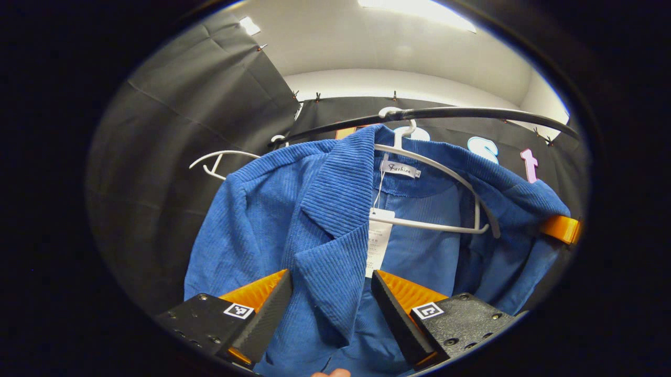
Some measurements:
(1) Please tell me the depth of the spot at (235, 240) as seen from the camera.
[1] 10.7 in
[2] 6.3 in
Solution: 2
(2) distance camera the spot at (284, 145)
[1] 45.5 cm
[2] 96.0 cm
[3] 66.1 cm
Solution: 1
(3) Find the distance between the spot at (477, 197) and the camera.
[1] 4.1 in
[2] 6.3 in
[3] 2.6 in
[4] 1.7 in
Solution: 2
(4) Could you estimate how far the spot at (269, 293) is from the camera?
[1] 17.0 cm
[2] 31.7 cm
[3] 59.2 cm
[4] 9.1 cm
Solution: 4
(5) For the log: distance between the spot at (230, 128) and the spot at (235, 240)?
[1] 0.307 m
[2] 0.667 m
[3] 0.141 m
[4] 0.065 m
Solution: 2
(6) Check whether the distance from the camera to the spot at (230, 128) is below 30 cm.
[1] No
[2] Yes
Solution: 1
